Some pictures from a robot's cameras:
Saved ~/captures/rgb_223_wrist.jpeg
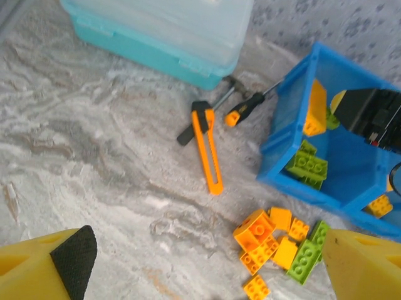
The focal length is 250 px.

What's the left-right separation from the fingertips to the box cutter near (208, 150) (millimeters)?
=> 4 mm right
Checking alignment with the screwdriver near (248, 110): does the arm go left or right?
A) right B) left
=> A
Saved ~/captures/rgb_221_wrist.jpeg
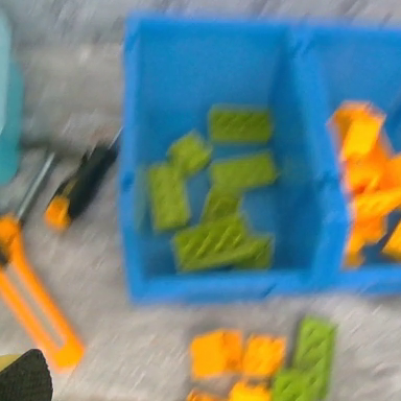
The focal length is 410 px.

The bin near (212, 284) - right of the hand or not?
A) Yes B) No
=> B
